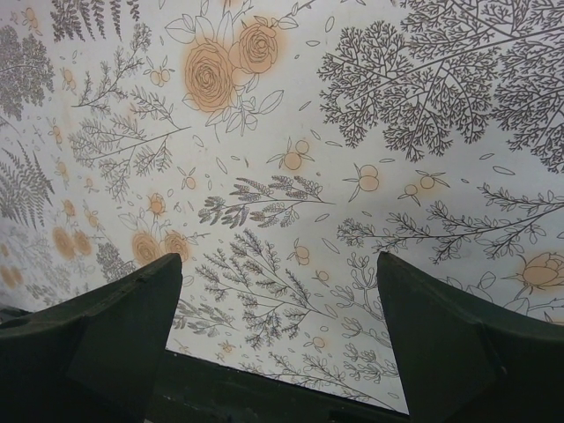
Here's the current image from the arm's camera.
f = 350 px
Q: How much farther than point [396, 20] is point [306, 366] from the camera?
1. 172 mm
2. 60 mm
3. 101 mm
4. 35 mm
A: 3.
Q: Relative to the camera, is point [532, 144] nearer than point [423, 235]?
1. Yes
2. No
A: 1.
Q: From the camera, how far is point [414, 139]?
1. 84 mm
2. 171 mm
A: 2.
